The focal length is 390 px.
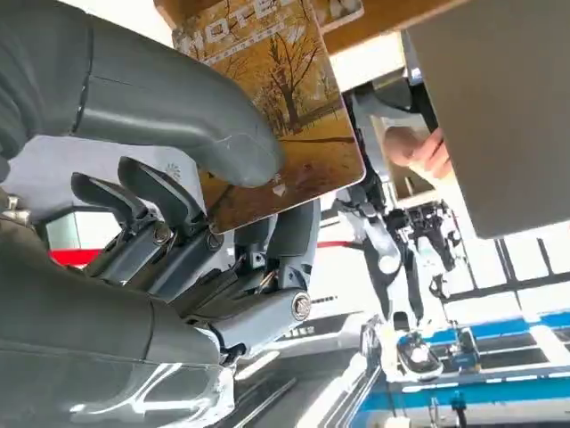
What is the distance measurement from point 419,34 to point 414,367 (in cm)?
209.1

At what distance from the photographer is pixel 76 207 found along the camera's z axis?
10.892ft

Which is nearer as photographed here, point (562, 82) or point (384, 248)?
point (562, 82)

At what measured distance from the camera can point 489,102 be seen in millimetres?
269

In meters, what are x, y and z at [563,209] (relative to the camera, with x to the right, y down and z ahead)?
(0.174, -0.002, 0.244)

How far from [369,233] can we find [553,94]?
5.504 ft

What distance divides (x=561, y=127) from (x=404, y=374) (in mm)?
2076

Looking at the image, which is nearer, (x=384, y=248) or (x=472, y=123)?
(x=472, y=123)

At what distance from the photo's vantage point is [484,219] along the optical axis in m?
0.259

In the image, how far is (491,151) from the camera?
0.867ft

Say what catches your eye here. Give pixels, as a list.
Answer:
- card (280, 99)

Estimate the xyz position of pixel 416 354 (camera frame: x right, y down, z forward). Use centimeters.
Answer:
(71.2, 76.3, 209.9)

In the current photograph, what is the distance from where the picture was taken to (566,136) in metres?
0.250

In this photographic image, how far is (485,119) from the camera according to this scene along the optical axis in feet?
0.880

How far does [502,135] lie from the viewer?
0.863 ft

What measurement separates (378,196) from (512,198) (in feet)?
6.021

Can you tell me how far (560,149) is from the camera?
0.250 metres
